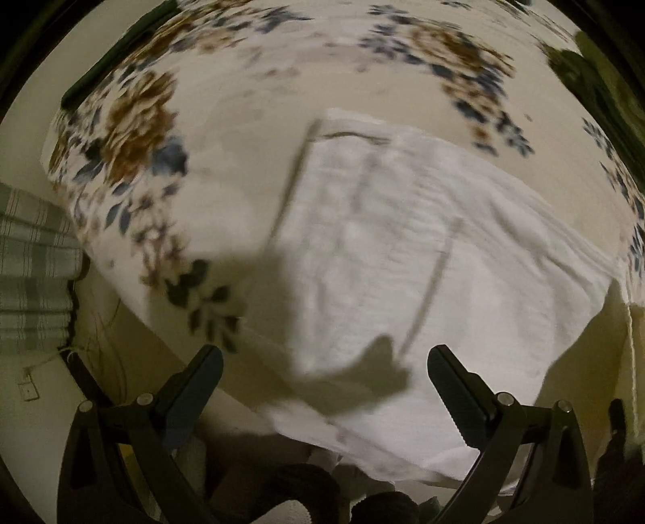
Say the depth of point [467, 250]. That's 142 millimetres.
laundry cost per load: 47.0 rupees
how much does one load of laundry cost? 47.0 rupees
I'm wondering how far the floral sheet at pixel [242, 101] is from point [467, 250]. Looks like 206 millimetres.
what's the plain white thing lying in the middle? a folded piece of white cloth
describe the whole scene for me A wide-angle view looks down on a folded white cloth resting on a cream sheet with a flower print. Two black gripper fingers reach in from the bottom, casting shadows over the fabric. A striped curtain hangs at the left edge, and dark fabric shows near the top corners.
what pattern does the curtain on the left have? It has stripes in muted grey-green and pale tones.
